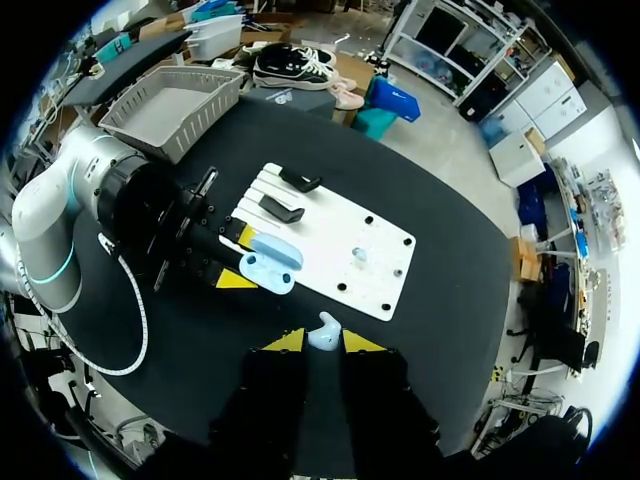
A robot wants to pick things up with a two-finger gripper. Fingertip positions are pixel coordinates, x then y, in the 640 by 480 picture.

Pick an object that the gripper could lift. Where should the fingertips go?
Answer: [[340, 252], [373, 258]]

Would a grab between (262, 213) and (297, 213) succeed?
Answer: No

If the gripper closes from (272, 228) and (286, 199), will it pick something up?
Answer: Yes

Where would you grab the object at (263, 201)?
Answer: [[273, 225], [286, 202]]

